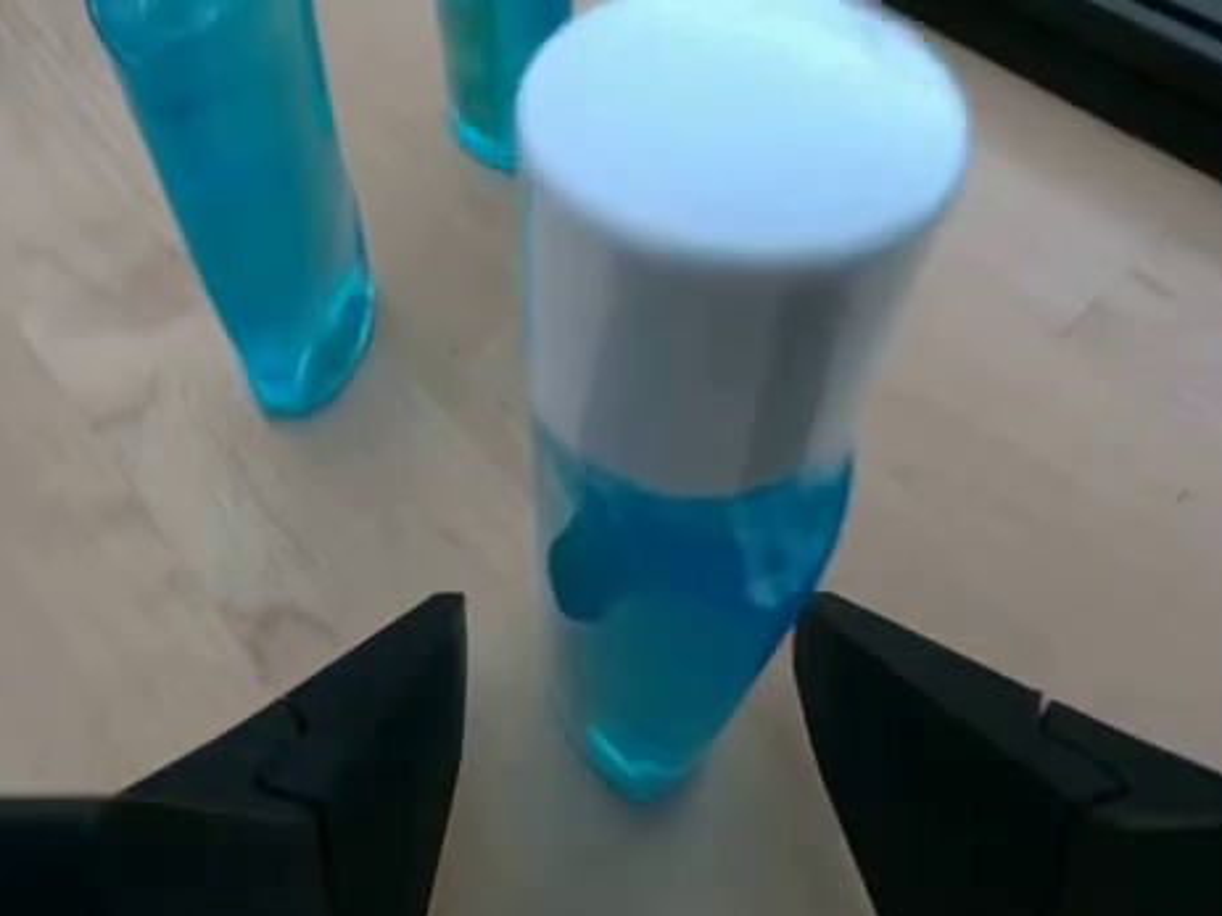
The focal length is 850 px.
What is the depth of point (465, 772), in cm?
11.6
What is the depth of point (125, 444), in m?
0.145
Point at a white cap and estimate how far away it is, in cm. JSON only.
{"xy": [745, 133], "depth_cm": 4.7}
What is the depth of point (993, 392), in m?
0.152
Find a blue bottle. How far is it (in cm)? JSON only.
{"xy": [217, 56], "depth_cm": 9.5}
